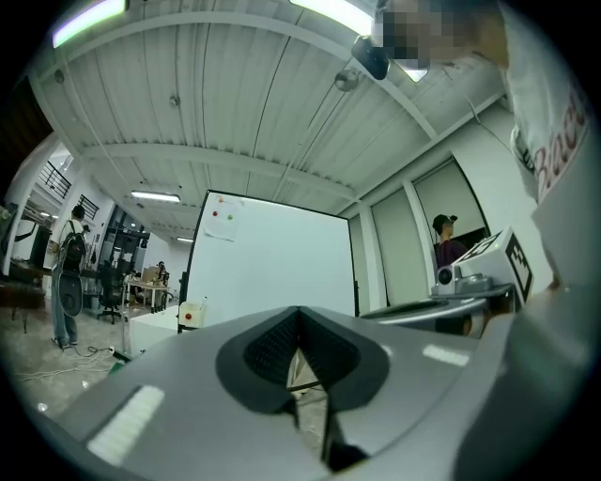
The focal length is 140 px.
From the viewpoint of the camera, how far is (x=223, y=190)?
2486mm

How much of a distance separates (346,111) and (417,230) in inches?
70.25

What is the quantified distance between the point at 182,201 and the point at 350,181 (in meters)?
3.70

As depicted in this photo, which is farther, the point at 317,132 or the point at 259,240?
the point at 317,132

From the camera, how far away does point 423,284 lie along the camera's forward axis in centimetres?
149.5

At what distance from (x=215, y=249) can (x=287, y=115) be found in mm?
1581

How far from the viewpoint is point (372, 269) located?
215.2cm

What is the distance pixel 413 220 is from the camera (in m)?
1.73

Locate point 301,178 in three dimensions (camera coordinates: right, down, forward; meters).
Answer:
(0.025, -0.941, 2.075)

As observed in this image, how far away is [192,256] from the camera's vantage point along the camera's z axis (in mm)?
689

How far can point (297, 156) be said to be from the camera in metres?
1.86

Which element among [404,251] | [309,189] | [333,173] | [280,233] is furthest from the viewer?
[309,189]

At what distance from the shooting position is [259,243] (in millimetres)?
869

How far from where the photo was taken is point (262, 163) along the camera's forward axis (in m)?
1.86

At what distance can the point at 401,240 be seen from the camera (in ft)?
6.20

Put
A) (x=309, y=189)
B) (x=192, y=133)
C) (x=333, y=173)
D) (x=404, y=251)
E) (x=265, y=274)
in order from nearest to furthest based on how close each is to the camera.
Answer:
(x=265, y=274) → (x=192, y=133) → (x=404, y=251) → (x=333, y=173) → (x=309, y=189)

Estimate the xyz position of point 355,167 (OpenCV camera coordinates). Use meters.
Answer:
(0.869, -1.144, 2.010)

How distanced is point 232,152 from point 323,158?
1.32 metres

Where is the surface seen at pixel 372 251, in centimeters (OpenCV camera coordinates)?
(119.9, 18.7, 220.6)

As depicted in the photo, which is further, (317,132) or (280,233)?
(317,132)

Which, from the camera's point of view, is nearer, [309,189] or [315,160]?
[315,160]

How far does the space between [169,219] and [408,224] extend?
19.004 feet

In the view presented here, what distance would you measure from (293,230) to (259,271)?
0.36 m
